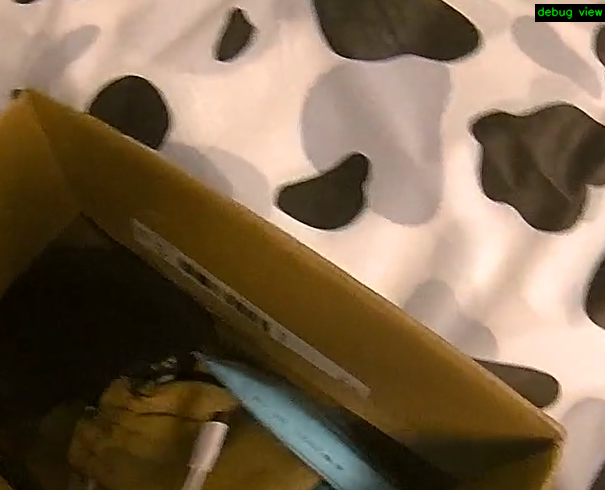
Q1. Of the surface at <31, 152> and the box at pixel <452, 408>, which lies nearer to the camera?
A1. the box at pixel <452, 408>

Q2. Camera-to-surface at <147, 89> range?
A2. approximately 29cm

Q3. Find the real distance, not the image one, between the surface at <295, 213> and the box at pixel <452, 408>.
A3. approximately 10cm

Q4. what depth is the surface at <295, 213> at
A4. approximately 27cm

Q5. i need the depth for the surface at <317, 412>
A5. approximately 27cm

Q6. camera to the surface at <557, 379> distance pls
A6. approximately 24cm

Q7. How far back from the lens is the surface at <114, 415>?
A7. approximately 29cm

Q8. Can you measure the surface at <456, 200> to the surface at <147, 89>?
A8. approximately 15cm

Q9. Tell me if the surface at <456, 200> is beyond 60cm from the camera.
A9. no

